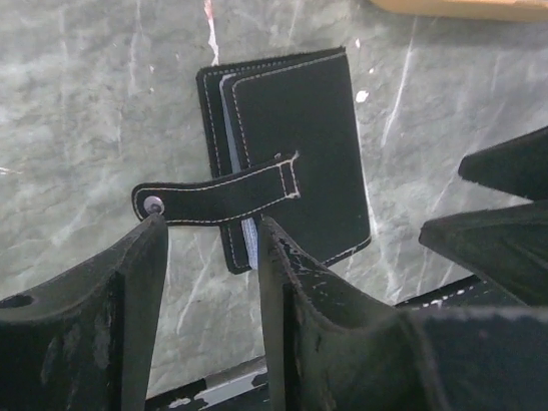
Input: Could you work out how far sideways the hand needs to shift to line up with the black card holder at column 276, row 100?
a. right by 3cm
b. left by 3cm
Output: a.
Input: How deep is the black card holder at column 276, row 100 relative to the fingertips, in the gripper's pointing direction?
a. 51cm
b. 14cm
c. 27cm
d. 7cm
Output: d.
